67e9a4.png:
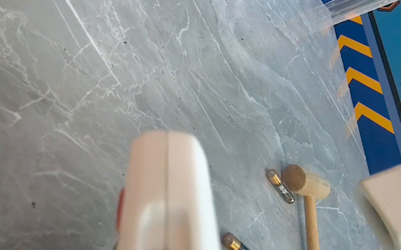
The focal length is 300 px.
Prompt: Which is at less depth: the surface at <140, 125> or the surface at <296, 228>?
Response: the surface at <140, 125>

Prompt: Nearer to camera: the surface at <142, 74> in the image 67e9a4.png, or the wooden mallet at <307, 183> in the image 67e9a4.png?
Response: the surface at <142, 74> in the image 67e9a4.png

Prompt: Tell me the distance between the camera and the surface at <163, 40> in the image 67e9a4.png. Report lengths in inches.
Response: roughly 9.5 inches

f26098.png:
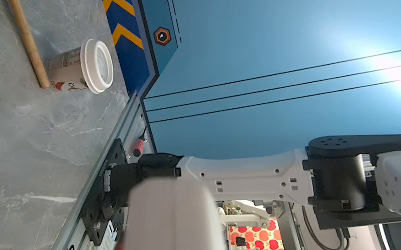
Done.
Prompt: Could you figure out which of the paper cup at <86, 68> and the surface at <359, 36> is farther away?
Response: the surface at <359, 36>

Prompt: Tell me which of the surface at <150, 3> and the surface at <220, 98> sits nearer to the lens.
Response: the surface at <150, 3>

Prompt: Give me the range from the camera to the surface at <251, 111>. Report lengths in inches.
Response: roughly 33.0 inches

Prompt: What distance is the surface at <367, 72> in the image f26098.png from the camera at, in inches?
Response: roughly 31.2 inches

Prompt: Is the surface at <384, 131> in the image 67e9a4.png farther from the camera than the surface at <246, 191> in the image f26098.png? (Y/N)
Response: Y

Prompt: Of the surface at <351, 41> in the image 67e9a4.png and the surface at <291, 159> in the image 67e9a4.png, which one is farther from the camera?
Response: the surface at <351, 41> in the image 67e9a4.png

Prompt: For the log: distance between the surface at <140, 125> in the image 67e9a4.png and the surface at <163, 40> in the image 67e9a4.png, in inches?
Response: roughly 3.0 inches

